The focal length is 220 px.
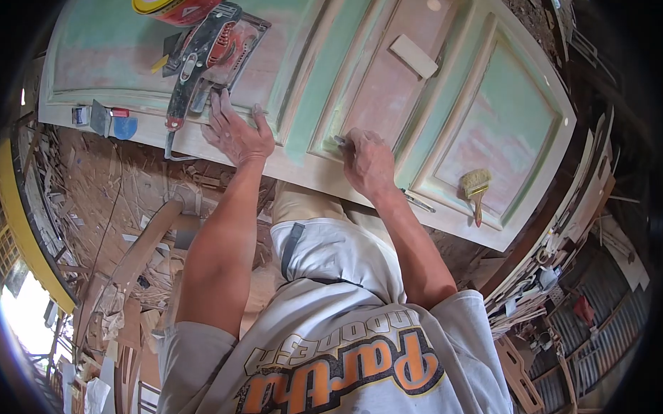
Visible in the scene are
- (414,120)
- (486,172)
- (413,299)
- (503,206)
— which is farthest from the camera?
(503,206)

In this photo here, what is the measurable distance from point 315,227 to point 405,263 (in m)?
0.247

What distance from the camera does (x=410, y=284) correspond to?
1.226ft

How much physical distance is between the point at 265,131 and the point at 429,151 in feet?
1.280

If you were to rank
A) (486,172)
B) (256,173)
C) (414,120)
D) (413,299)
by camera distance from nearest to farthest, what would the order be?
(413,299)
(256,173)
(414,120)
(486,172)

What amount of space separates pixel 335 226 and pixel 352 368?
377mm

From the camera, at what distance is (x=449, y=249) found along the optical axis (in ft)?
5.825

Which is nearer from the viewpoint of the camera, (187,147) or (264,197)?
(187,147)

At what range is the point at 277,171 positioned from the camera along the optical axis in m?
0.496

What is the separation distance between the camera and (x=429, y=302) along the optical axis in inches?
13.22

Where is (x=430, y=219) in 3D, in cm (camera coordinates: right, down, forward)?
(29.7, 3.6, 61.4)

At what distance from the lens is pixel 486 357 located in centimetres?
18.6

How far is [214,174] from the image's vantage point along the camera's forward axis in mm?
1321

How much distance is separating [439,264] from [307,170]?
350 mm

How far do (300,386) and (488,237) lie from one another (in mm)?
830

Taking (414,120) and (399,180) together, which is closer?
(414,120)

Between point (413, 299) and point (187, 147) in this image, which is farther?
point (187, 147)

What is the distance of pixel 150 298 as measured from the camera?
2035mm

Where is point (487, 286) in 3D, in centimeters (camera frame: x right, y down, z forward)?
(98.1, 48.6, 104.5)

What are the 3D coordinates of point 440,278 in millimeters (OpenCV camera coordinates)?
(190, 123, 332)

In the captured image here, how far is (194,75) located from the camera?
0.805 feet

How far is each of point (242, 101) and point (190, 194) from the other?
1236 millimetres

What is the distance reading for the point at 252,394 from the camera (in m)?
0.136
